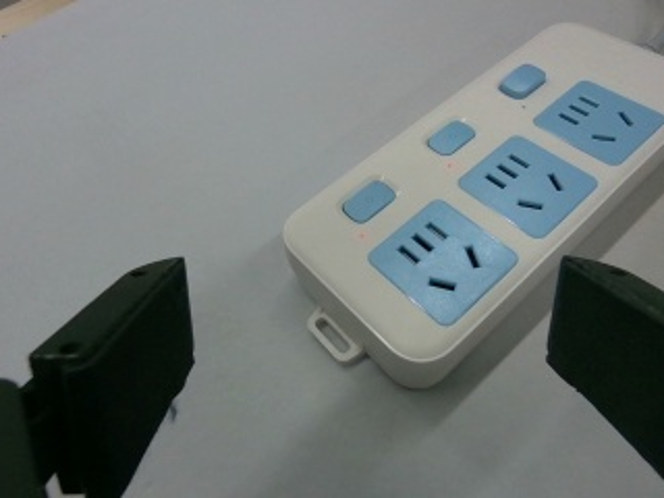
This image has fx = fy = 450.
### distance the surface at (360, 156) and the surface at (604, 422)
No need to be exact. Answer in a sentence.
Between the surface at (360, 156) and the surface at (604, 422), the distance is 5 in.

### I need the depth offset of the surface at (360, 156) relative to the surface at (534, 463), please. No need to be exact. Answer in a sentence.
The distance from the camera to the surface at (360, 156) exceeds that to the surface at (534, 463) by 3 in.

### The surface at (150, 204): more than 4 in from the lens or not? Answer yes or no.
yes

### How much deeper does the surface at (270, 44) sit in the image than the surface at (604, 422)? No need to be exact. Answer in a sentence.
The surface at (270, 44) is more remote from the camera than the surface at (604, 422) by 5 in.

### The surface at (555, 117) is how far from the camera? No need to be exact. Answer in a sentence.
The surface at (555, 117) has a depth from the camera of 7 in.

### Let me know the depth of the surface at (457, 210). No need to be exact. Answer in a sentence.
Along the camera's viewing axis, the surface at (457, 210) is 6 in out.

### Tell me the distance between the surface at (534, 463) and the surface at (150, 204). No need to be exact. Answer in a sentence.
The surface at (150, 204) lies at a distance from the surface at (534, 463) of about 7 in.

